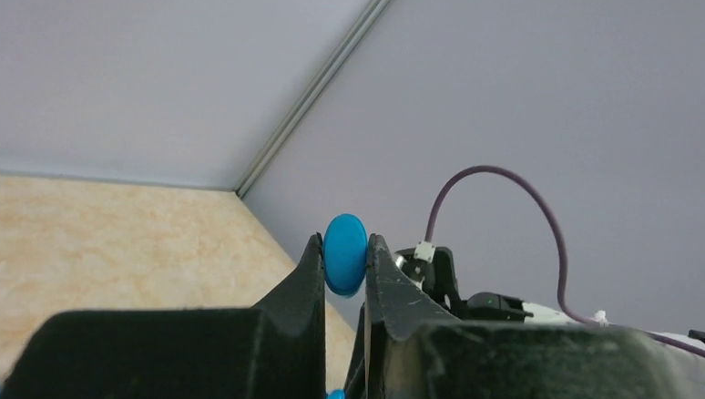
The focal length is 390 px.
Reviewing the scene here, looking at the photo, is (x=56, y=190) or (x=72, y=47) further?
(x=56, y=190)

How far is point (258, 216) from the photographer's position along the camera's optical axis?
1.014 metres

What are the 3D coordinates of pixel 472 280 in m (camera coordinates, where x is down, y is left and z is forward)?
(0.163, -0.242, 0.800)

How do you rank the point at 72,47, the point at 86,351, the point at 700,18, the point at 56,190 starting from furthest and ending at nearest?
the point at 700,18 > the point at 56,190 > the point at 72,47 > the point at 86,351

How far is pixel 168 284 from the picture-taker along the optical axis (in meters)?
0.584

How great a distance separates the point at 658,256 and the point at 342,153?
63.8 centimetres

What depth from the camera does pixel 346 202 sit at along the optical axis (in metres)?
0.916

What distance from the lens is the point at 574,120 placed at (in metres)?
0.731

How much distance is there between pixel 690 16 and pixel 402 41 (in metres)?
0.513

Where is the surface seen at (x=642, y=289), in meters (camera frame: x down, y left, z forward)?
(0.156, -0.504, 0.682)

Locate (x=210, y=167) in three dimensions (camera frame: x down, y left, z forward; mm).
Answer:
(-73, 320, 884)

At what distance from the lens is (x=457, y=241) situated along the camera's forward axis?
0.812 metres

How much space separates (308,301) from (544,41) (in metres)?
0.836

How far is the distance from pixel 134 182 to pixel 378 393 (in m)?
0.777

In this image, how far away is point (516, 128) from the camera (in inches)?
30.37

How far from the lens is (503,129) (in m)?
0.782

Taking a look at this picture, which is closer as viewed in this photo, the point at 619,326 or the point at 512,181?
the point at 619,326

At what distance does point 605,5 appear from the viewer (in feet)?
2.342

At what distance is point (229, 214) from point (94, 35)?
1.443 feet

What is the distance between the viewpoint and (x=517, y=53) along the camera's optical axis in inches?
30.43

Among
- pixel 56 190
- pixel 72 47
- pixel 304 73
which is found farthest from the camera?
pixel 304 73

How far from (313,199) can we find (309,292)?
2.834 ft

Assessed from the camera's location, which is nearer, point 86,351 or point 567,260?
point 86,351
